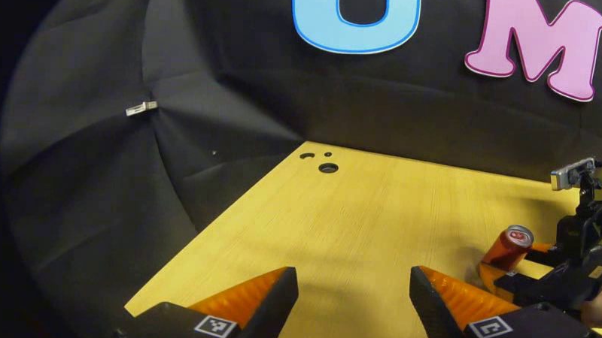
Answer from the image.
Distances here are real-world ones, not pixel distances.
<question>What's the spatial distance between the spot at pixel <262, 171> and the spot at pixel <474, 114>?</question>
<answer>Just about 25.8in.</answer>
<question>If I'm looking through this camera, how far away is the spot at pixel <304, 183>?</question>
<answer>About 23.1in.</answer>
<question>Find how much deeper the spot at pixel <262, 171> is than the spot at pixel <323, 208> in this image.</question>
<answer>Roughly 11.7in.</answer>
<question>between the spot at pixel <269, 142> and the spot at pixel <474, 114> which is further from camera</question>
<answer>I think the spot at pixel <269, 142>.</answer>
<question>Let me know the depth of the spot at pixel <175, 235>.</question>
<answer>Depth: 28.5in.</answer>
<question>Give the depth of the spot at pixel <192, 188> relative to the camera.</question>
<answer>Its depth is about 29.0in.</answer>
